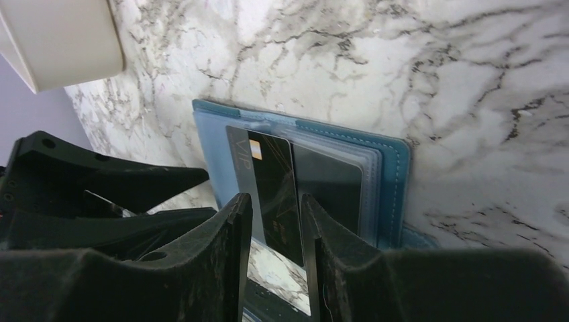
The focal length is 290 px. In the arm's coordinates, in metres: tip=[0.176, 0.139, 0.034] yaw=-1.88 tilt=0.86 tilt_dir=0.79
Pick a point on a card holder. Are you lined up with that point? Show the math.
Card holder: at (216, 115)
Going straight down, the gripper lands at: (291, 190)
Gap right in the image ≈ -0.067 m
Gap up in the image ≈ 0.025 m
Image right, in the arm's axes = (cos(yaw), sin(yaw)) = (cos(-1.88), sin(-1.88)) = (-0.304, -0.953)
Image up, in the arm's axes = (-sin(yaw), cos(yaw)) = (0.953, -0.304)
Move = gap right × image right + gap up × image up = -0.067 × (-0.304, -0.953) + 0.025 × (0.953, -0.304) = (0.044, 0.056) m
New position = tip + move = (0.176, 0.139) + (0.044, 0.056) = (0.220, 0.195) m
Length of the move = √(0.044² + 0.056²) = 0.071 m
Lined up (within 0.02 m)? 0.071 ≥ 0.02, so no
